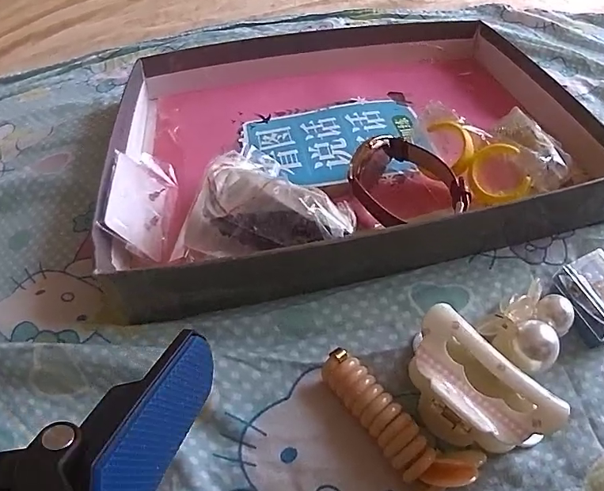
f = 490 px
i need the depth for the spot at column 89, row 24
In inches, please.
Estimated at 20.8 in.
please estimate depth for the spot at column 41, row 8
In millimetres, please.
That's 611 mm.
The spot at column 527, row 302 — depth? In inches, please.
That's 7.8 in.
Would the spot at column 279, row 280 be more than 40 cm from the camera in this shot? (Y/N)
N
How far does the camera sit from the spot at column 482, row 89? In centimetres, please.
The spot at column 482, row 89 sits about 36.5 cm away.
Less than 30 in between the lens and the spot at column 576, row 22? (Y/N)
Y
